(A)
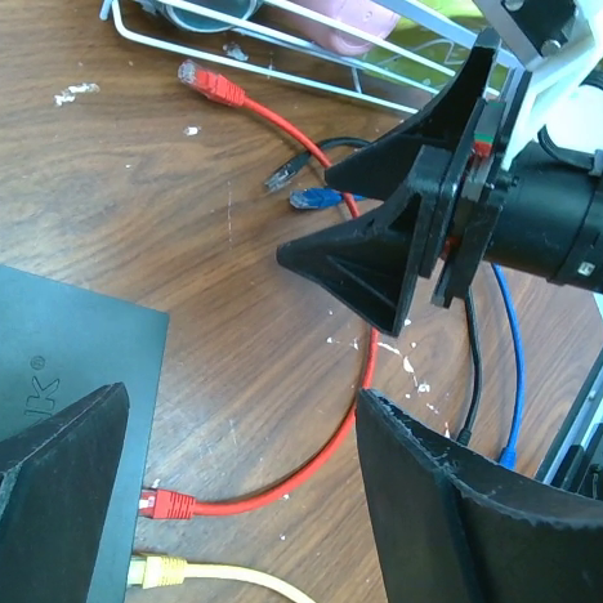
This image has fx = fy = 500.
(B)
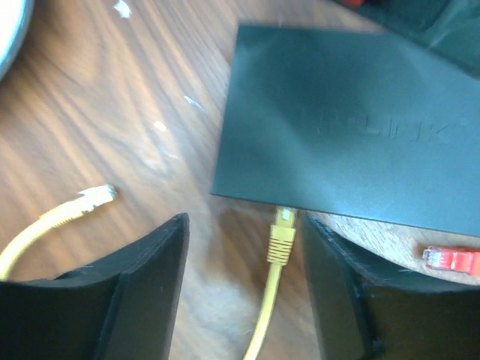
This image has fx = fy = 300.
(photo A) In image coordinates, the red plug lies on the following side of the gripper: left.
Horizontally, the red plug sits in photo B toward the right.
